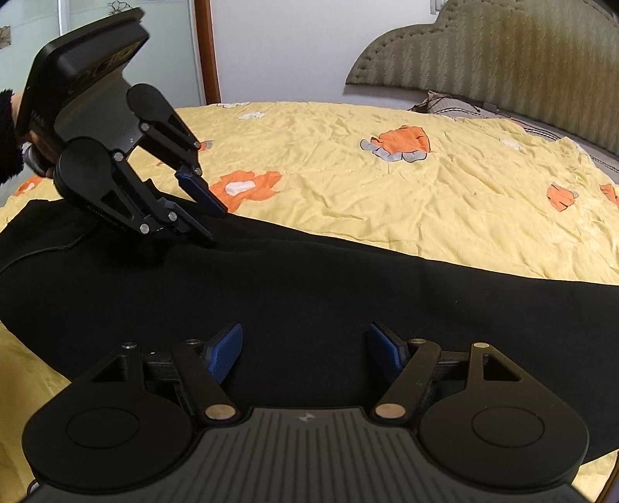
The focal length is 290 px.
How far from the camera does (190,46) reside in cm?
110.1

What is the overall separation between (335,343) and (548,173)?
45.2cm

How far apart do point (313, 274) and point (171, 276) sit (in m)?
0.099

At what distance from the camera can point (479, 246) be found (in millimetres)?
206

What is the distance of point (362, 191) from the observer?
27.4 centimetres

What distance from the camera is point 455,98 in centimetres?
89.8

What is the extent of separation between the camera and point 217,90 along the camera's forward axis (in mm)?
1324

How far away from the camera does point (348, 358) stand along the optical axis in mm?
142

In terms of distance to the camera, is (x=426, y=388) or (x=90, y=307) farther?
(x=90, y=307)

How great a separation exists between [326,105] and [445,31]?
78.1cm

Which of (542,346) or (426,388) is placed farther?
(542,346)

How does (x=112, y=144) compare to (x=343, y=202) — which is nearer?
(x=112, y=144)

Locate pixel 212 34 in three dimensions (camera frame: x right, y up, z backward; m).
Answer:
(-0.502, 1.194, -1.121)

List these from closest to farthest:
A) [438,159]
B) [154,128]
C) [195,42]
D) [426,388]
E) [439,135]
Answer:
[426,388] < [154,128] < [438,159] < [439,135] < [195,42]

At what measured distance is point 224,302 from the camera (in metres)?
0.169

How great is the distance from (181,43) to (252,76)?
425 mm

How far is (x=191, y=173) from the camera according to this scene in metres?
0.213

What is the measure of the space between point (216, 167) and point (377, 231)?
22.9cm

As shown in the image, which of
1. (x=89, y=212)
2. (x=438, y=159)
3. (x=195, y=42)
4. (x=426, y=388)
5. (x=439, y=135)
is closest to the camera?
(x=426, y=388)

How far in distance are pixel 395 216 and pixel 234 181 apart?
0.574 feet

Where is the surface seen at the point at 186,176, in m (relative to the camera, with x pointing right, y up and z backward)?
(-0.096, 0.067, -0.208)

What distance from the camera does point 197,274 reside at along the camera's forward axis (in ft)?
0.617

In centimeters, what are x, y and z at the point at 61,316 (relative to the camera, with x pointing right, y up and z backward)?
(-17.4, -3.9, -14.7)
